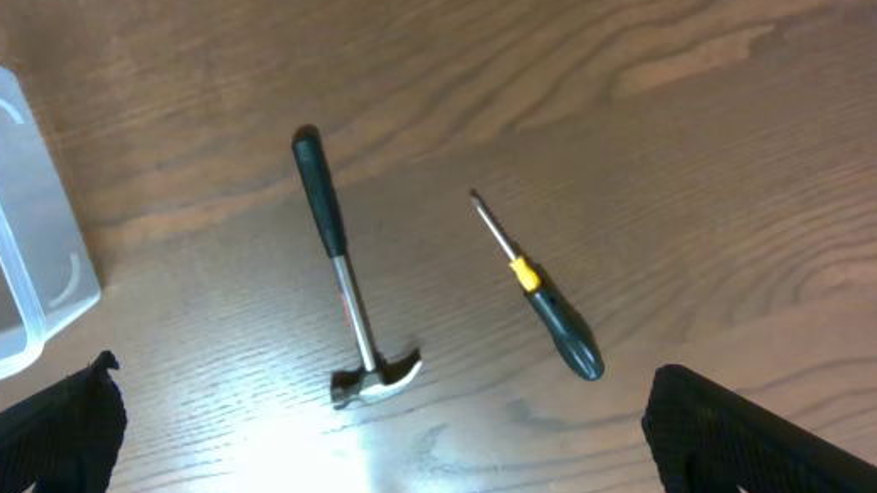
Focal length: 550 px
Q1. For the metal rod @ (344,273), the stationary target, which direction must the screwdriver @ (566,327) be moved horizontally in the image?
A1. left

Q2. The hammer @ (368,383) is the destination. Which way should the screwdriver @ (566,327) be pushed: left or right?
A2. left

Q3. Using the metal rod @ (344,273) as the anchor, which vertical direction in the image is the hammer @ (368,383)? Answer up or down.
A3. down

